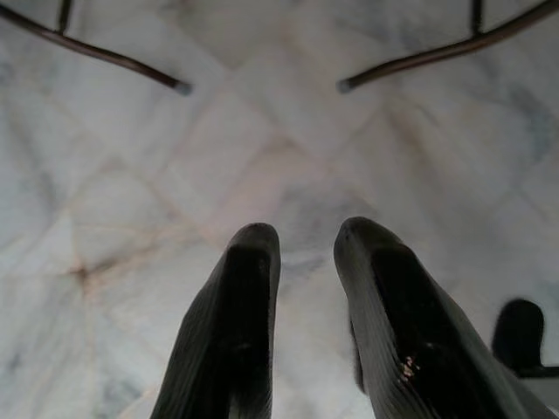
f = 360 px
Q1. Report the depth value at the spot at pixel [239, 78].
Options: 794 mm | 1477 mm
A1. 794 mm

Q2. The spot at pixel [299, 332] is how far from the camera?
Options: 1573 mm | 1004 mm | 409 mm | 641 mm
A2. 641 mm

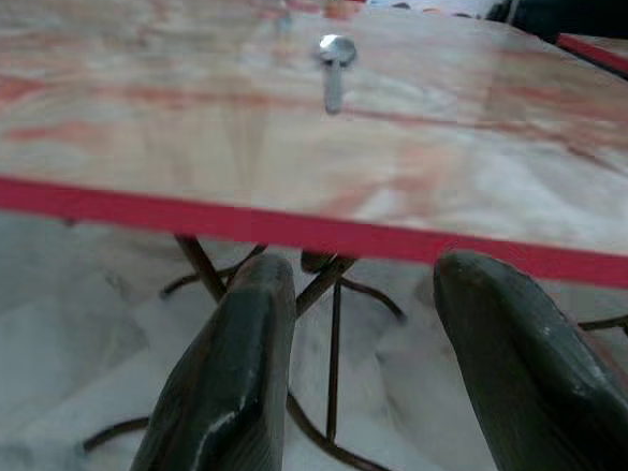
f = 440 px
Q3. Report the depth value at the spoon at [335, 60].
Options: 389 mm | 216 mm
A3. 389 mm

Q4. The spot at pixel [548, 175] is how far from the camera?
Options: 167 mm | 382 mm | 253 mm
A4. 253 mm

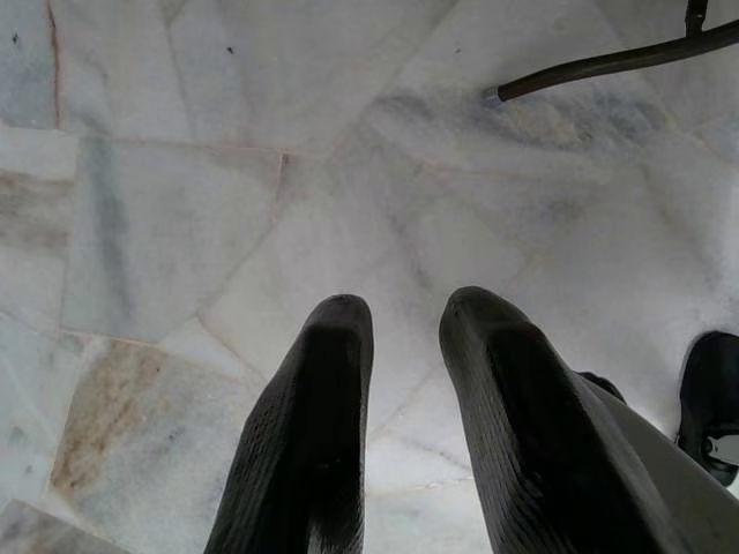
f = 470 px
Q5. Report the depth value at the dark table leg at [601, 64].
Options: 342 mm | 1257 mm | 815 mm | 528 mm
A5. 528 mm

Q6. The spot at pixel [358, 242] is how far from the camera?
Options: 686 mm | 1389 mm
A6. 686 mm

